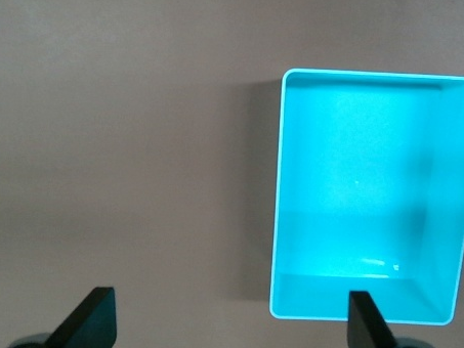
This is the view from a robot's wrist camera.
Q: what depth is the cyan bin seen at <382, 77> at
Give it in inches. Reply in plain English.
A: Depth: 19.2 in.
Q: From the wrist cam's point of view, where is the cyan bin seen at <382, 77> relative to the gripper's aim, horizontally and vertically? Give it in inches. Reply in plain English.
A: 6.4 in right and 4.5 in up, then it's aligned.
